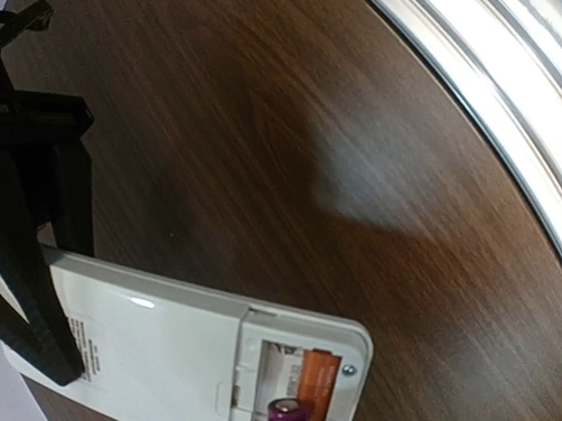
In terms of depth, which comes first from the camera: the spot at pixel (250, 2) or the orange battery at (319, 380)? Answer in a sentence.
Of the spot at pixel (250, 2) and the orange battery at (319, 380), the shallower in depth is the orange battery at (319, 380).
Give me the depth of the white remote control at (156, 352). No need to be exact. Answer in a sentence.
The camera is separated from the white remote control at (156, 352) by 10 cm.
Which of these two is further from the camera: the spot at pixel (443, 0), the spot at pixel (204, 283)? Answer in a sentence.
Given the spot at pixel (443, 0) and the spot at pixel (204, 283), the farther one from the lens is the spot at pixel (204, 283).
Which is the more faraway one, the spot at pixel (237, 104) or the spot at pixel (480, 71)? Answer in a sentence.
Between the spot at pixel (237, 104) and the spot at pixel (480, 71), the object deeper in the scene is the spot at pixel (237, 104).
